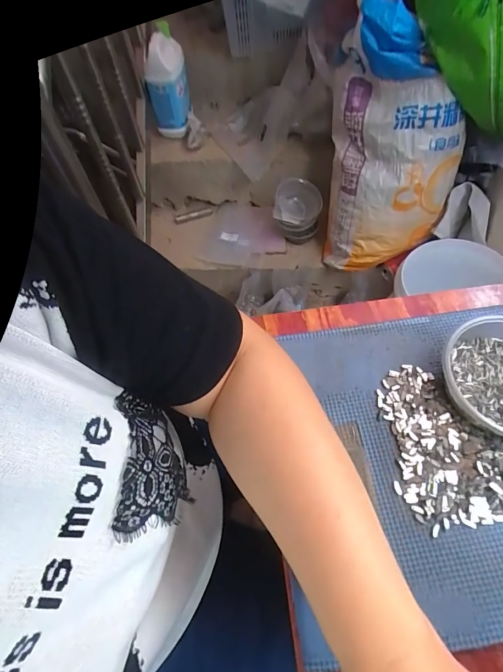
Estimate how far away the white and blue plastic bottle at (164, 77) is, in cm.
105.1
